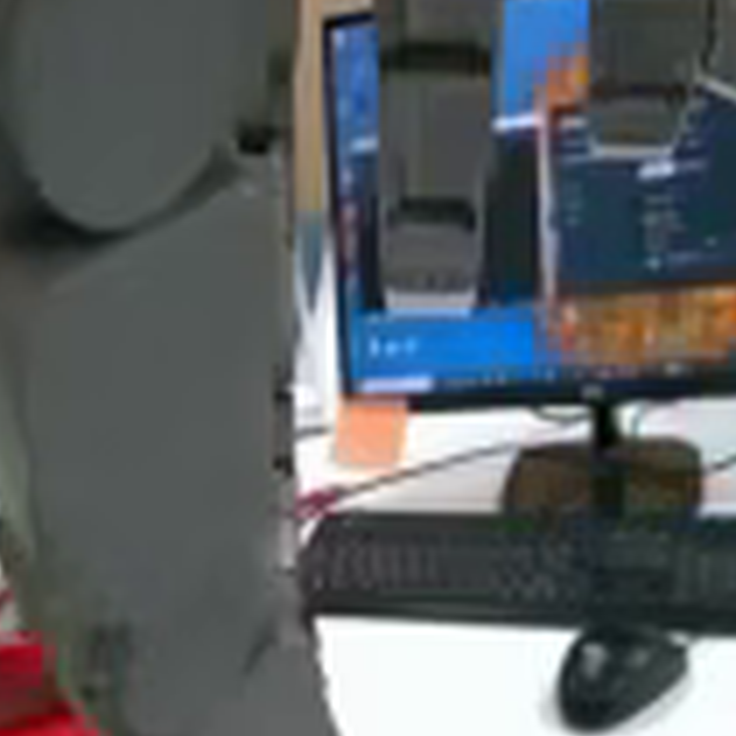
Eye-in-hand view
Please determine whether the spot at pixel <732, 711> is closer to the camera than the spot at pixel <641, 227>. Yep.
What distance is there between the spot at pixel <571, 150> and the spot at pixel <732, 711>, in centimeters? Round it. 47 cm.
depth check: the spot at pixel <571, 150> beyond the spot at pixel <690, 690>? Yep.
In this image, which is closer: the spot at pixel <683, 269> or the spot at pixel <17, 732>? The spot at pixel <17, 732>.
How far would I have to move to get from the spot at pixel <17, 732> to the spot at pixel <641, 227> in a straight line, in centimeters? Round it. 65 cm.
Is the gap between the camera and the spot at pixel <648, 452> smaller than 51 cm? Nope.
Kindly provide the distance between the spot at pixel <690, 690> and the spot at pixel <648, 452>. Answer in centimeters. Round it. 38 cm.
